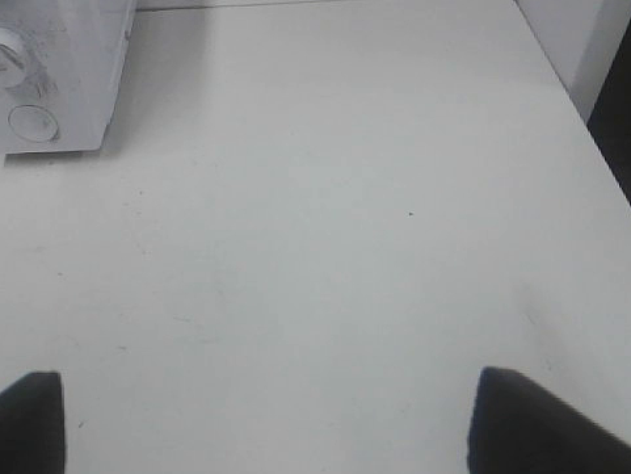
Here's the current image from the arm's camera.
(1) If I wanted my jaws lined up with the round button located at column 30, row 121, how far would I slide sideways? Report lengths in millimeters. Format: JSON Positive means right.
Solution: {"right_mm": -172}
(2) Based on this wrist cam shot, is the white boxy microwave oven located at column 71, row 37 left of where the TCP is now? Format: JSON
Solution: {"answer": true}
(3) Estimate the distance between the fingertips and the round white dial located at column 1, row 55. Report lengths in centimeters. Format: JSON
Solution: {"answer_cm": 40.1}
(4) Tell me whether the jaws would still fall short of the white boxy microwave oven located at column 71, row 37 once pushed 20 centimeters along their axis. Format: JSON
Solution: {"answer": true}
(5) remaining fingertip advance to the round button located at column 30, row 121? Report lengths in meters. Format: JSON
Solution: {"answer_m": 0.407}
